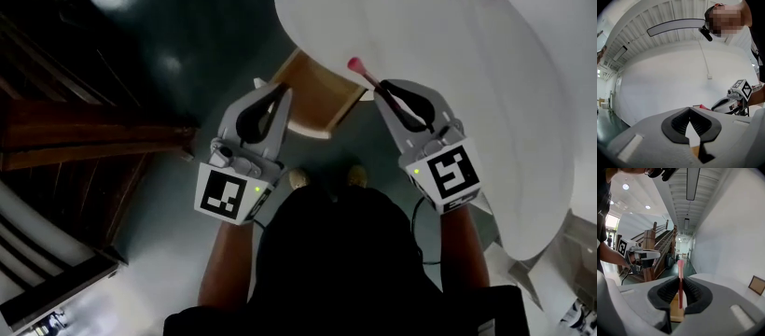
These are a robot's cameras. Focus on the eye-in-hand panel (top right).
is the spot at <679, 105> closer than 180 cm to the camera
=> yes
